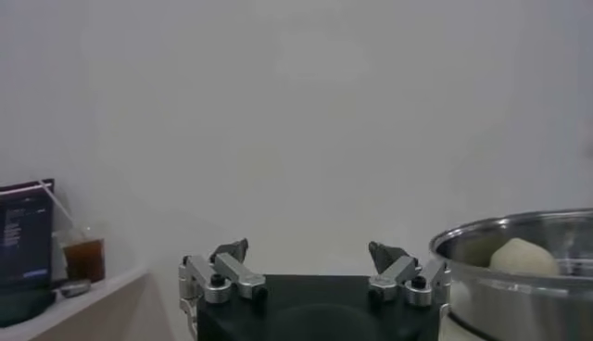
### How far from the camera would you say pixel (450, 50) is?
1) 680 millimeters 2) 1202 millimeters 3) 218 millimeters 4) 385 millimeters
1

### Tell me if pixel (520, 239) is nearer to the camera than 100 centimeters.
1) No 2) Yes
2

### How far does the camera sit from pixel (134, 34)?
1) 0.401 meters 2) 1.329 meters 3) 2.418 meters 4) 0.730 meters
4

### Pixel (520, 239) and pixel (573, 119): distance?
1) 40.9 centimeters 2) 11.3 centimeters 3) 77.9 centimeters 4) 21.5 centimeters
1

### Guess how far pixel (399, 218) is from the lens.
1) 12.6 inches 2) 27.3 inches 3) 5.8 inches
2

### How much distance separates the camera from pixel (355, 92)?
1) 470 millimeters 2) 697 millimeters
2

